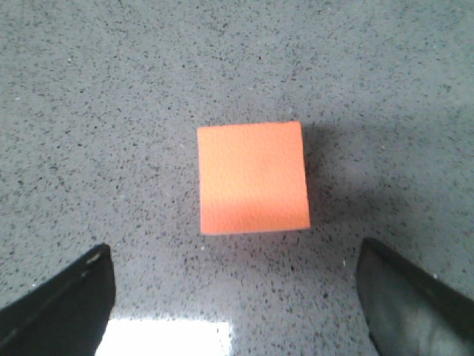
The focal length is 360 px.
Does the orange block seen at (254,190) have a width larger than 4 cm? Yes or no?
Yes.
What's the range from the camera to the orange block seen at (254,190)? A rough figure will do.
About 20 cm.
